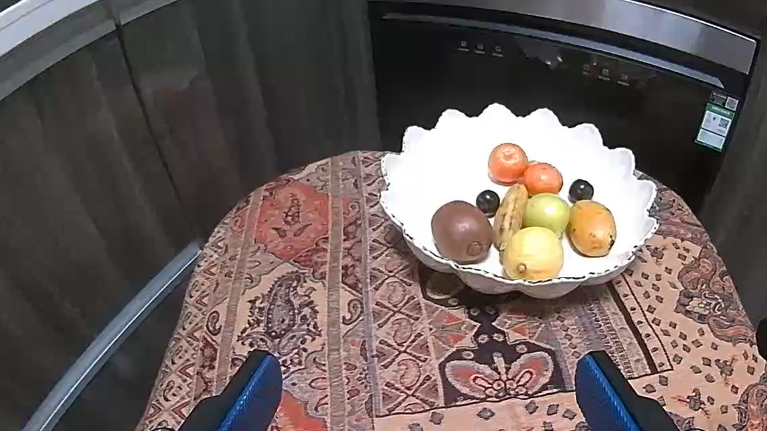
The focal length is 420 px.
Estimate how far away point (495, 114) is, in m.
0.509
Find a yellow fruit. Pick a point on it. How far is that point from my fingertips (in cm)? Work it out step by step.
Where the fingertips would meet: at (427, 350), depth: about 13.1 cm
Yellow fruit: at (532, 254), depth: about 34.4 cm
Forward = object depth - fingertip depth = 34.4 - 13.1 = 21.3 cm
Right of the fingertips: about 8.9 cm
Down from the fingertips: about -2.4 cm
Distance = sqrt(forward^2 + right^2 + down^2) = sqrt(21.3^2 + 8.9^2 + (-2.4)^2) = 23.2 cm
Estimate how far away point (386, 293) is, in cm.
39.1
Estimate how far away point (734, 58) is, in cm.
39.4
